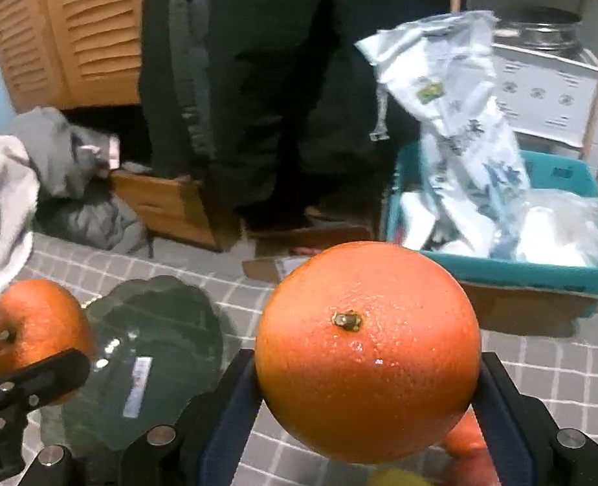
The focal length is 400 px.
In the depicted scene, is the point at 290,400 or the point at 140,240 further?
the point at 140,240

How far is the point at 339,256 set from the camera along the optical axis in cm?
10.8

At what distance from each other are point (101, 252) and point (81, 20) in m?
0.566

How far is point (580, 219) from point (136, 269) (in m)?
0.607

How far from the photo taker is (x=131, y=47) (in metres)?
0.702

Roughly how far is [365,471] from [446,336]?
0.902ft

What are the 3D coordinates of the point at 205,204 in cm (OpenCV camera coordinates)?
(-22.3, -9.0, 93.0)

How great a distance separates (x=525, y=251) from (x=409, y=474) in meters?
0.363

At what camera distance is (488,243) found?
1.711 ft

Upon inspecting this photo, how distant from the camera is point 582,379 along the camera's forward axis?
0.307m

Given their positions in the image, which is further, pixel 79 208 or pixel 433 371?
pixel 79 208

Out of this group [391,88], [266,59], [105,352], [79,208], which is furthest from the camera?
[79,208]

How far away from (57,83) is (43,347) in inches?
38.71

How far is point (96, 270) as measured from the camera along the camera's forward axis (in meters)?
0.513

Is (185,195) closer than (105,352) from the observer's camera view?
No

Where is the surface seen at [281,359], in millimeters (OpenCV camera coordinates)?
(-5, 28, 94)

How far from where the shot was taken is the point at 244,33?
1.586 ft

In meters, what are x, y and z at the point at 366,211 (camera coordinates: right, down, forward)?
(0.155, -0.074, 0.914)

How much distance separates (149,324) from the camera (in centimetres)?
42.9

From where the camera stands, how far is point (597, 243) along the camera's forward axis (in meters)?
0.436

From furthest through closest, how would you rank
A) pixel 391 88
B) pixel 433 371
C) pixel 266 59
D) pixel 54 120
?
pixel 54 120
pixel 266 59
pixel 391 88
pixel 433 371

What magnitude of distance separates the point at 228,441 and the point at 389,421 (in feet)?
0.122

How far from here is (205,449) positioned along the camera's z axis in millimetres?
71
